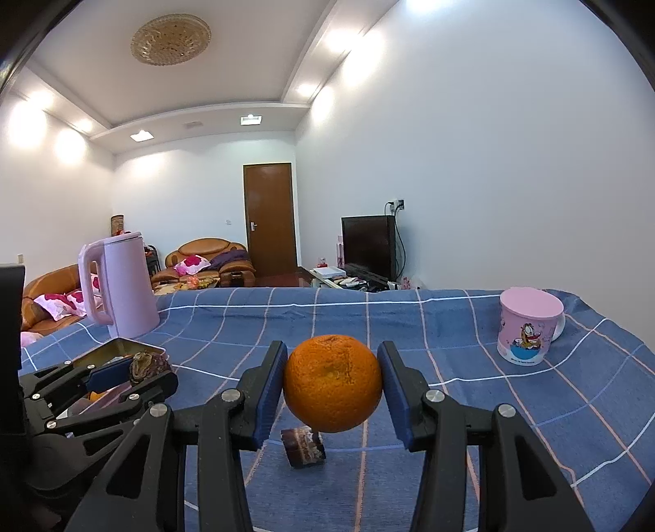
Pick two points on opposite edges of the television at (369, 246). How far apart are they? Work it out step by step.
True span ≈ 41.9 cm
Edges: (368, 216), (370, 272)
Apparent span = sqrt((370 - 368)^2 + (272 - 216)^2) = 56 px
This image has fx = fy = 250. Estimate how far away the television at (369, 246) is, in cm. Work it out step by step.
Distance = focal length * true span / apparent span = 250 * 41.9 / 56 = 187.1 cm
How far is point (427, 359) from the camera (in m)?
0.312
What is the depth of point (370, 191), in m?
1.992
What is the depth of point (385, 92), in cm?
149.7
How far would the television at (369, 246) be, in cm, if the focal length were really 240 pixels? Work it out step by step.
Distance = focal length * true span / apparent span = 240 * 41.9 / 56 = 179.6 cm
